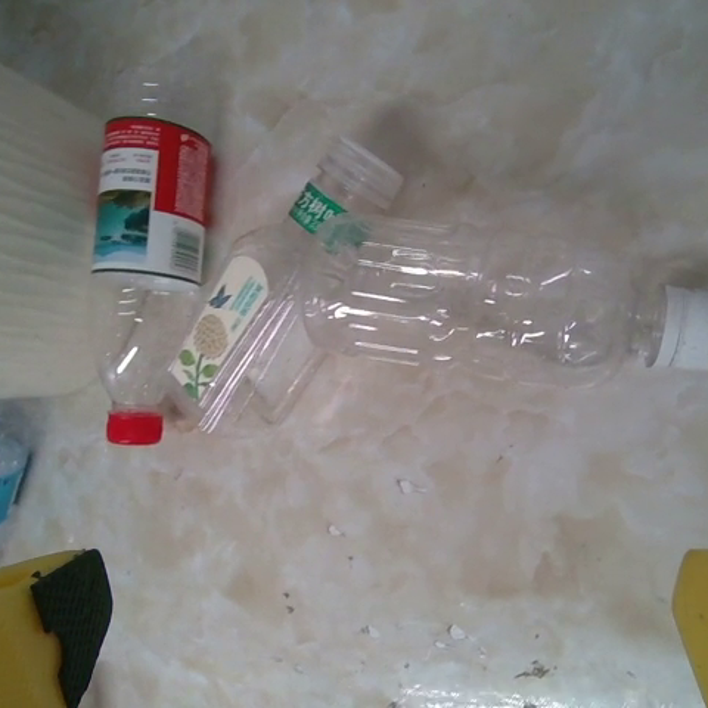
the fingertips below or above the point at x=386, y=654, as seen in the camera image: above
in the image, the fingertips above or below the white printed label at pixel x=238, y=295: below
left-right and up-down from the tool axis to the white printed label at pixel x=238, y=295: left: 73 millimeters, then down: 22 millimeters
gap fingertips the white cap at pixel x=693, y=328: 166 millimeters
